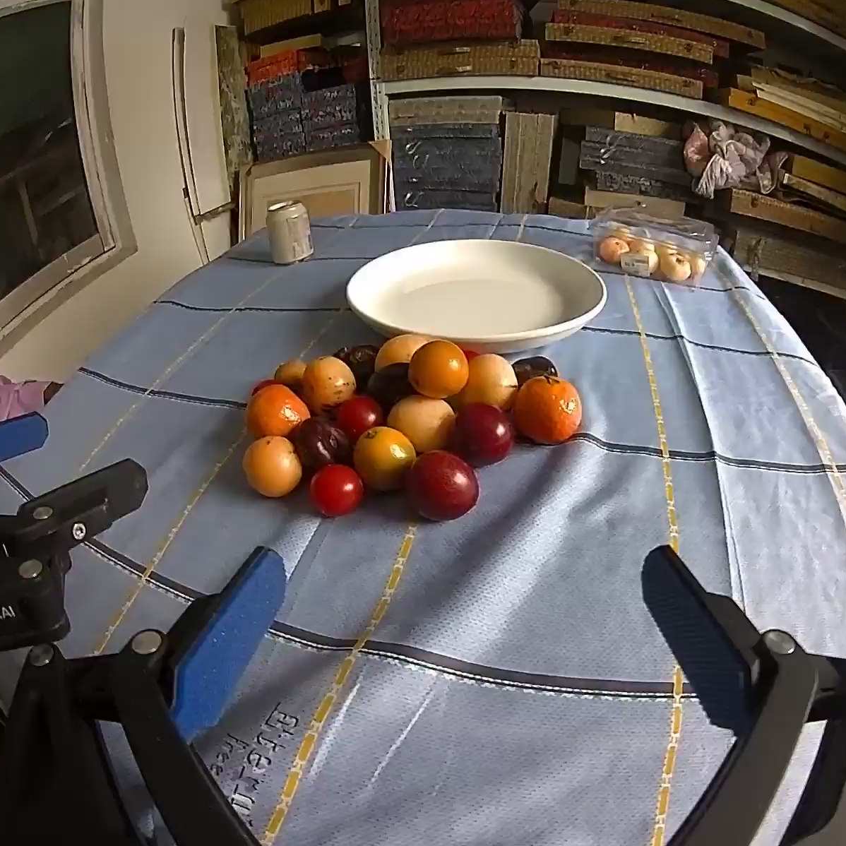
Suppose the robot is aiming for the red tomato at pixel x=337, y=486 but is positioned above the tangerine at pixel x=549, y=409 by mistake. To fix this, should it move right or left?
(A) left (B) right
A
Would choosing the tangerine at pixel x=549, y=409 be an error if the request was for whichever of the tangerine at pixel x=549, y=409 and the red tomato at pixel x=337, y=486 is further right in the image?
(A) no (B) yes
A
